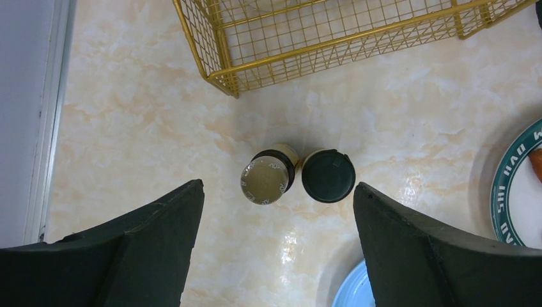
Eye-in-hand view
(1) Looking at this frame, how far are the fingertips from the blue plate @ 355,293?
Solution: 223 mm
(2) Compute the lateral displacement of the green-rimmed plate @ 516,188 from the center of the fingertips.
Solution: Right by 252 mm
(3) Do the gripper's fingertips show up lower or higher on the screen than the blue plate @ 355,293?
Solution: Higher
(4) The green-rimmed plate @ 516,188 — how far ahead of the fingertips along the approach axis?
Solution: 76 mm
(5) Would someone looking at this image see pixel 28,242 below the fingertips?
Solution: Yes
